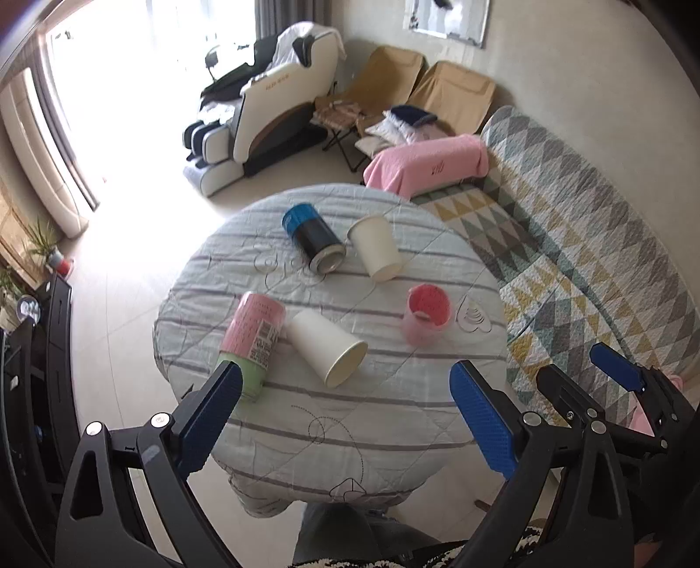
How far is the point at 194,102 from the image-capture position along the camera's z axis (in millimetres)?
1795

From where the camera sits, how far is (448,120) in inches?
49.72

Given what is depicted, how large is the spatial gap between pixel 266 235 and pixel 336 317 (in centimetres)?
20.9

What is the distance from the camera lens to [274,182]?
5.702ft

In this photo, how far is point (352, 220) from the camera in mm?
499

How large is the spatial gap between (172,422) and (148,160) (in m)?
3.079

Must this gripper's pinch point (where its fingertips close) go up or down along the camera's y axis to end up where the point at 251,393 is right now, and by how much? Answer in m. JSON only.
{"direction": "down", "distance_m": 0.091}

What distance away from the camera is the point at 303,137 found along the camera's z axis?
185.9 cm

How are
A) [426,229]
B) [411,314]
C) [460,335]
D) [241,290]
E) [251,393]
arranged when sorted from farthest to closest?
1. [426,229]
2. [241,290]
3. [460,335]
4. [411,314]
5. [251,393]

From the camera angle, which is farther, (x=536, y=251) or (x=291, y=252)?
(x=536, y=251)

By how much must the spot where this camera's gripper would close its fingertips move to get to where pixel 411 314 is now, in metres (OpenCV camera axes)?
(0.084, -0.001, 0.196)

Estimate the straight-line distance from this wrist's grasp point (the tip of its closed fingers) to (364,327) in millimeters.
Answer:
256

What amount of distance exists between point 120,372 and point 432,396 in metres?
1.446

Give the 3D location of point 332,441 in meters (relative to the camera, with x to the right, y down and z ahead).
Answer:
(-0.014, 0.192, 0.297)

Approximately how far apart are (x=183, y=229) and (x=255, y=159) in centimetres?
69.4

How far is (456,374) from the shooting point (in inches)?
4.18

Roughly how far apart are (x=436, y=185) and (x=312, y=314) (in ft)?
3.209

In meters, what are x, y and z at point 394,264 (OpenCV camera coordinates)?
(0.074, -0.034, 0.391)

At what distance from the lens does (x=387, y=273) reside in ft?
1.341

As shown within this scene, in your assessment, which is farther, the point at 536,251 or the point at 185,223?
the point at 185,223

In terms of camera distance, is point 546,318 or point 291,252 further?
point 546,318

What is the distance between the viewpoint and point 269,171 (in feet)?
5.959

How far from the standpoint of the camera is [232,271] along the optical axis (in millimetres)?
431

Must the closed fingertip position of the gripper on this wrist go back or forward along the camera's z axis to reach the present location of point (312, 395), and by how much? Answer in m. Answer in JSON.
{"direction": "forward", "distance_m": 0.198}

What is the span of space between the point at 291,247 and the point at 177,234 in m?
1.442

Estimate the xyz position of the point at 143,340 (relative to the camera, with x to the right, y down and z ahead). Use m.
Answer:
(-1.024, 0.272, 1.084)

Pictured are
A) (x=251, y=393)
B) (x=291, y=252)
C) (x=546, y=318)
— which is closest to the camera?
(x=251, y=393)
